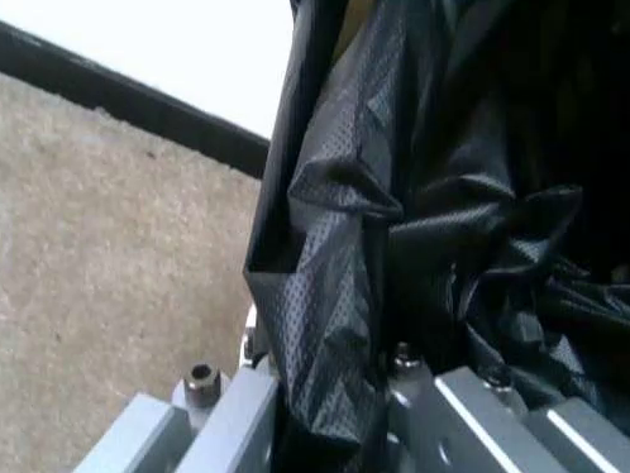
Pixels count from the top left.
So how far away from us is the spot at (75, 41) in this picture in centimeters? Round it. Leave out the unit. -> 47
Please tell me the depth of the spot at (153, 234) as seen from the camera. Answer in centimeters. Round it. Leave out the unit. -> 47
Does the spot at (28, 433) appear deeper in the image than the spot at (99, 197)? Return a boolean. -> False
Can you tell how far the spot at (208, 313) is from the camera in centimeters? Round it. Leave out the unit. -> 45
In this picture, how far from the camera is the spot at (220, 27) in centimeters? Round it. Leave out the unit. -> 46
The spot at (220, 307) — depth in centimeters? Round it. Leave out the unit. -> 46
